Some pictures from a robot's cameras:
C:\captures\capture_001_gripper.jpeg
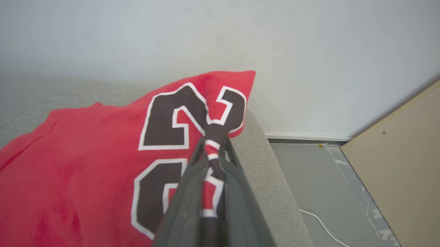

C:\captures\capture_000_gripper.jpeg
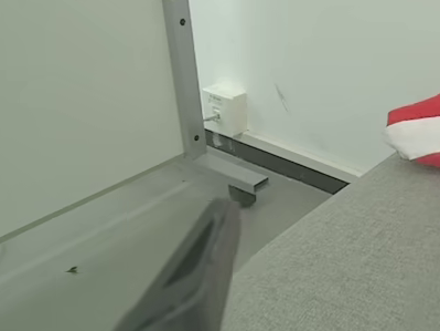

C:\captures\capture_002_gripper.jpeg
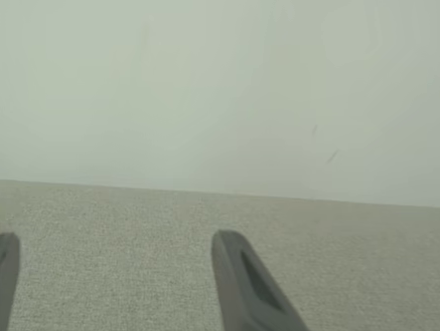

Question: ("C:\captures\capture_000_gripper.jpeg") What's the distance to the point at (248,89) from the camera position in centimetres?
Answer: It's roughly 110.3 cm from the lens.

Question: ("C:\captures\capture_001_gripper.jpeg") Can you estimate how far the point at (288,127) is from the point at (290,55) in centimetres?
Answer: 25.9 cm or so.

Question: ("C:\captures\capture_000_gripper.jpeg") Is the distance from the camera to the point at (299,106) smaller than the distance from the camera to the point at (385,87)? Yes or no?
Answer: no

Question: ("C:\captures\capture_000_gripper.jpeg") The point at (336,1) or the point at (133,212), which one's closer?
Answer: The point at (336,1) sits closer.

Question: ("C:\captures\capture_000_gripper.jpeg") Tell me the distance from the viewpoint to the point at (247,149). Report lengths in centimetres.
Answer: It's roughly 112.1 cm from the lens.

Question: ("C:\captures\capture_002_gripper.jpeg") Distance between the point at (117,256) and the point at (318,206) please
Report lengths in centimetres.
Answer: It's about 23.2 cm.

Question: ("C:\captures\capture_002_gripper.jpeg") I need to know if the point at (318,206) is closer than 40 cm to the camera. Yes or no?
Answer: no

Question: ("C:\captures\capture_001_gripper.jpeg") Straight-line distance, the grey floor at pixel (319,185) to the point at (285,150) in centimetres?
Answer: They're about 18.7 cm apart.

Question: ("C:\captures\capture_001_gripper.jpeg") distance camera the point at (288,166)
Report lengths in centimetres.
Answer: Depth: 67.8 cm.

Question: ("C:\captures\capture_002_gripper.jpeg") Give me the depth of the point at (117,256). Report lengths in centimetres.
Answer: Close to 34.4 cm.

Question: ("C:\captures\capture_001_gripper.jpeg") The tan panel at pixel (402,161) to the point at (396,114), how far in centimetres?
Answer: I'd say 18.3 cm.

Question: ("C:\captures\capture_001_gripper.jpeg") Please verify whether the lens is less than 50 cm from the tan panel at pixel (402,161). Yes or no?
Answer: no

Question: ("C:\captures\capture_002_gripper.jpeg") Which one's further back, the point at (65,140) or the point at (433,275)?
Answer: I'd go with the point at (65,140).

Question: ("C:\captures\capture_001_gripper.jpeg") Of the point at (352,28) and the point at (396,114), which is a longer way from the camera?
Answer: It would be the point at (396,114).

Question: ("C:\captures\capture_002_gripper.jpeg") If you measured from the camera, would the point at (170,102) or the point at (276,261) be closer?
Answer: The closer one is the point at (276,261).

